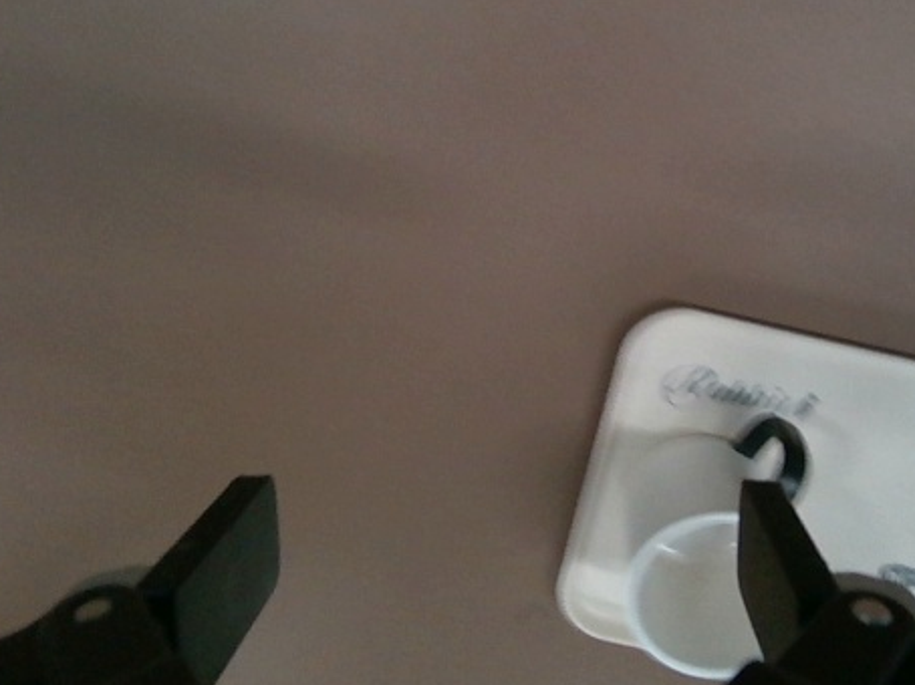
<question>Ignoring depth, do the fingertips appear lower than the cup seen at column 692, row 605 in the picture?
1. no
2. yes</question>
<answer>1. no</answer>
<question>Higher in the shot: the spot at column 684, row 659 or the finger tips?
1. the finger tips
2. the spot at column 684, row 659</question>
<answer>1. the finger tips</answer>
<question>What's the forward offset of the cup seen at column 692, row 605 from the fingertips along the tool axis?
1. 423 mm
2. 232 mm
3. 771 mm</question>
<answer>2. 232 mm</answer>
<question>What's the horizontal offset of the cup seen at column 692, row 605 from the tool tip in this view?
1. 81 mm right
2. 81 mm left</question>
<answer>1. 81 mm right</answer>
